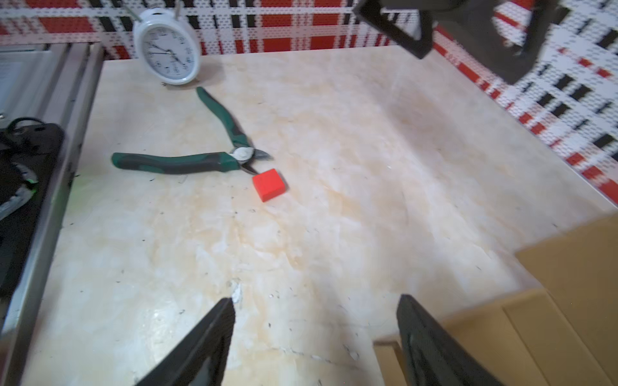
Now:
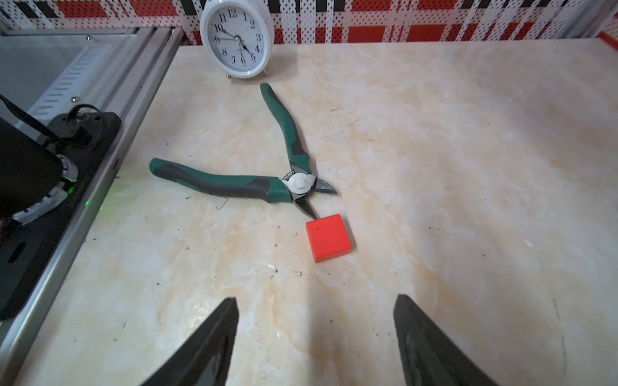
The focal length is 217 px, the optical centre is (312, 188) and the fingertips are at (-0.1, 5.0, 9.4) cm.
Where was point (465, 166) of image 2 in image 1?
[352, 130]
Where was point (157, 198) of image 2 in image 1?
[123, 185]
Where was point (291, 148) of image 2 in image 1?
[231, 131]
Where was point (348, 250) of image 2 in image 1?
[283, 190]
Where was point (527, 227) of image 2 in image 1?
[389, 158]
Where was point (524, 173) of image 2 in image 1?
[387, 129]
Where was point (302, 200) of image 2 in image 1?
[246, 165]
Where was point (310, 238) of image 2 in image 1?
[256, 187]
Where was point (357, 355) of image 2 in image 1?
[297, 245]
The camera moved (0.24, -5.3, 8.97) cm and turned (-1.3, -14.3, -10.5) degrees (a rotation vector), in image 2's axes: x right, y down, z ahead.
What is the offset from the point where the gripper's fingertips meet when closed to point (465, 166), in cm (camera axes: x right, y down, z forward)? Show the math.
Same point in image 1: (352, 130)
Lens distortion: small
Corrected for the turn = (352, 130) rotated by (1.3, 14.3, 10.5) degrees = (424, 134)
Parallax in x = 424 - 465 = -41 px
Pixels from centre = 424 - 312 = 112 px
Depth = (focal length × move right - pixels from centre × move ahead) / parallax = (217 × 0.24 - 112 × 8.97) / (-41) = (52.08 - 1004.64) / (-41) = -952.56 / (-41) = 23.2 cm
Right of the camera ≈ 16.3 cm
Down from the camera ≈ -2.2 cm
From the fingertips = (right, down, depth) - fingertips = (16.3, -2.2, 23.2) - (-0.1, 5.0, 9.4) = (16.4, -7.2, 13.8) cm
Is that point where the fingertips would close? no
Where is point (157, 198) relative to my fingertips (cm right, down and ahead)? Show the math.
Same point in image 1: (123, 185)
Lens distortion: small
Corrected for the turn = (123, 185) rotated by (1.3, 14.3, 10.5) degrees = (205, 156)
Parallax in x = 205 - 157 = 48 px
Pixels from centre = 205 - 312 = -107 px
Depth = (focal length × move right - pixels from centre × move ahead) / parallax = (217 × 0.24 - (-107) × 8.97) / 48 = (52.08 - (-959.79)) / 48 = 1011.87 / 48 = 21.1 cm
Right of the camera = (x - centre x) × depth / focal length = (157 - 312) × 21.1 / 217 = -15.1 cm
Down from the camera = (y - centre y) × depth / focal length = (198 - 188) × 21.1 / 217 = 1.0 cm
From the fingertips = (right, down, depth) - fingertips = (-15.1, 1.0, 21.1) - (-0.1, 5.0, 9.4) = (-15.0, -4.0, 11.7) cm
Is that point where the fingertips would close? no
